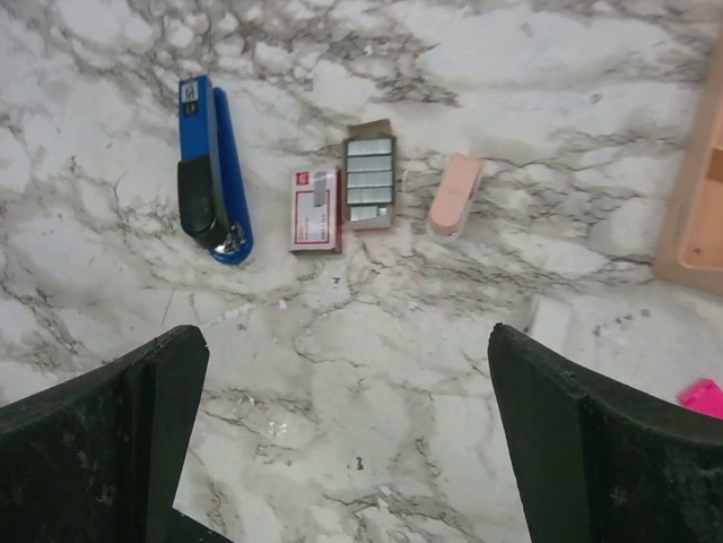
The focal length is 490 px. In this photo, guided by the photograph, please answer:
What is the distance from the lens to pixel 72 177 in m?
0.432

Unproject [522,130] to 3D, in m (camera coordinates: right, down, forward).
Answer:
(0.125, -0.109, 0.379)

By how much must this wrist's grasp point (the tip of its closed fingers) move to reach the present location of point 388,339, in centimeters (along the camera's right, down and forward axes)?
(2.5, 3.2, 22.0)

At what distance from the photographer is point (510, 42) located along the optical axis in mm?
392

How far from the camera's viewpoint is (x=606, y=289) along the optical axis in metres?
0.352

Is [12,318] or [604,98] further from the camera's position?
[12,318]

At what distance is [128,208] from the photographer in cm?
41.9

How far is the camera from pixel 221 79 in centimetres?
42.5

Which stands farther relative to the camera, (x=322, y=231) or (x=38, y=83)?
(x=38, y=83)

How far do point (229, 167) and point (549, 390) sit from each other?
0.346 meters

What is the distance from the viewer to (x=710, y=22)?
37.0 cm

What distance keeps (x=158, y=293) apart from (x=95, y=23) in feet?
0.880

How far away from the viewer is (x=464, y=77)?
0.393 meters

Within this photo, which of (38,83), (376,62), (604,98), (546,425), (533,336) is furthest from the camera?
(38,83)

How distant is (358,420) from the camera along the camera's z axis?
0.363 m

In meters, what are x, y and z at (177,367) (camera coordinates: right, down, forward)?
(-0.048, 0.025, 0.127)

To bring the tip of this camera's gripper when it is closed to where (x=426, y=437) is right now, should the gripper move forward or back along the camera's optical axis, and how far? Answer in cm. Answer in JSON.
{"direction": "forward", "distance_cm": 20.5}

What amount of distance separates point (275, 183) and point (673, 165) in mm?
304

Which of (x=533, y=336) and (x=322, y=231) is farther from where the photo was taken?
(x=322, y=231)

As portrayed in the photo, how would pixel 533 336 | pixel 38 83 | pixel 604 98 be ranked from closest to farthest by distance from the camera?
pixel 533 336, pixel 604 98, pixel 38 83

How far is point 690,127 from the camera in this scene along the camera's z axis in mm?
360

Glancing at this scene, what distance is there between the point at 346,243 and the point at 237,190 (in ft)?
0.321

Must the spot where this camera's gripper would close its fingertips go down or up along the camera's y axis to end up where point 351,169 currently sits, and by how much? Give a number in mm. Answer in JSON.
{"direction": "up", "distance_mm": 100}

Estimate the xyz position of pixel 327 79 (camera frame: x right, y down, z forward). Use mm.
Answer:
(-29, -160, 410)

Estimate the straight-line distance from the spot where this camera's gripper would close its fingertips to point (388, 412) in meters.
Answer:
0.229

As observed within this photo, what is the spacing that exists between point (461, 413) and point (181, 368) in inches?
10.43
